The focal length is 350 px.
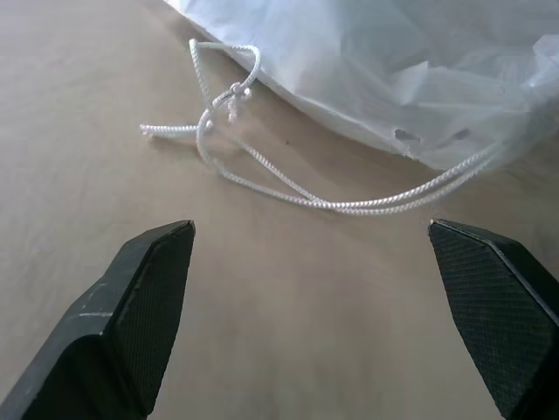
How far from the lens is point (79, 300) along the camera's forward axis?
64mm

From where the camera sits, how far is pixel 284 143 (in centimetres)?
19.8

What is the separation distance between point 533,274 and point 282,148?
0.15 m

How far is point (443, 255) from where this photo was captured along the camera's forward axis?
96 millimetres

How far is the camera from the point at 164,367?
7.7cm

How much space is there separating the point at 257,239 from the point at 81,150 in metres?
0.09

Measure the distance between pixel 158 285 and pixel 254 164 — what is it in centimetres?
11.8

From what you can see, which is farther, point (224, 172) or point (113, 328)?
point (224, 172)

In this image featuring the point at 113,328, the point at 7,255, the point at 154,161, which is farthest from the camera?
the point at 154,161

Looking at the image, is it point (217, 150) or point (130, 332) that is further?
point (217, 150)

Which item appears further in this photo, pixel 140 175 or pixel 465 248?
pixel 140 175

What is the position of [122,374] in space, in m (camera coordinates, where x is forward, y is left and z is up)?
(0.061, 0.028, -0.029)

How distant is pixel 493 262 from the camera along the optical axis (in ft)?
0.23

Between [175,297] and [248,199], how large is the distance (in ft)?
0.29

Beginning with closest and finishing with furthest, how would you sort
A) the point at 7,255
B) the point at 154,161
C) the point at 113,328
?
the point at 113,328, the point at 7,255, the point at 154,161

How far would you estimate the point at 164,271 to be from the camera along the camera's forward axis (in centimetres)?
7.6

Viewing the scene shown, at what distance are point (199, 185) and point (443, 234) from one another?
10.8cm

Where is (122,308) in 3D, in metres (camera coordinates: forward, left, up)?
(0.060, 0.028, -0.017)

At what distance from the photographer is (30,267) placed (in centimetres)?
11.7

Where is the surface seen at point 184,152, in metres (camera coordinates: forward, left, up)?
(0.172, 0.048, 0.029)

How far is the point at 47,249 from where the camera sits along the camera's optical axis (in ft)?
0.40

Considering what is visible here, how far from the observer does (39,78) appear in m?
0.18

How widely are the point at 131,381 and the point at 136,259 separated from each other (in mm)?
23
